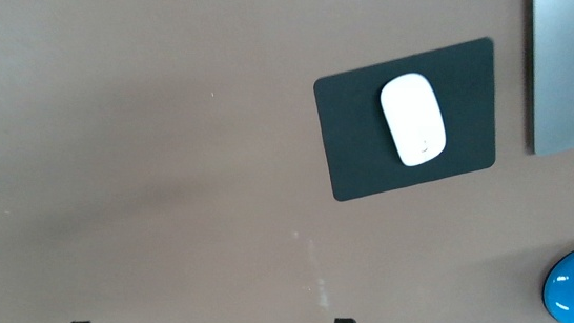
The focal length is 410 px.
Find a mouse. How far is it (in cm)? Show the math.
Location: (409, 102)
Opposite edges: (399, 75), (429, 160)
Apparent size = sqrt((429 - 399)**2 + (160 - 75)**2) = 90 px
True size ~ 10.7 cm
Distance from the camera = focal length * true size / apparent size = 410 * 10.7 / 90 = 48.7 cm
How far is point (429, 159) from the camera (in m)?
0.489
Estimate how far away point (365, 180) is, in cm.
51.6
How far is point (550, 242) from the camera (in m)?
0.557
